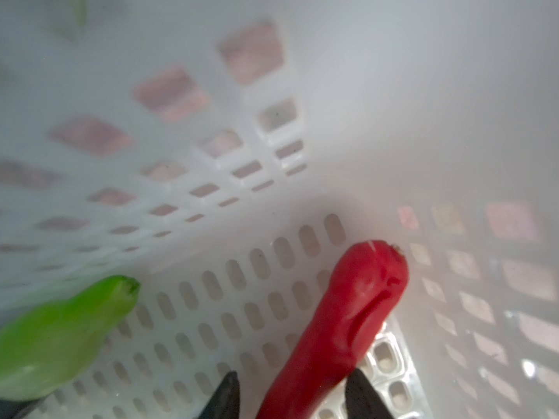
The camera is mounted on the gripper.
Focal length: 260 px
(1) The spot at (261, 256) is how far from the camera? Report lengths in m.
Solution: Approximately 0.096 metres.
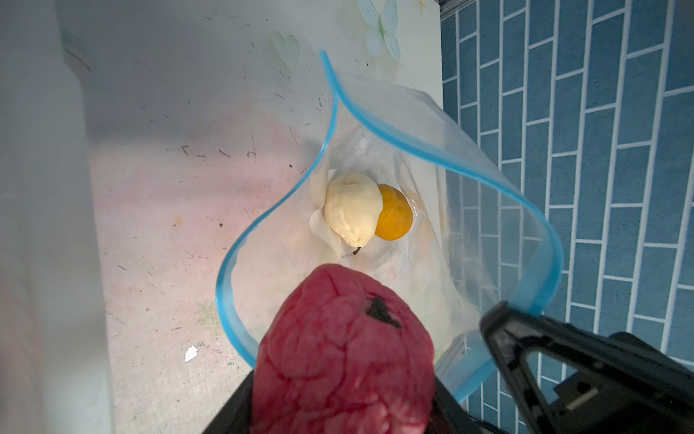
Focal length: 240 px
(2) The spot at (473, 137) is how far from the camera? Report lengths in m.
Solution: Approximately 0.554 metres.
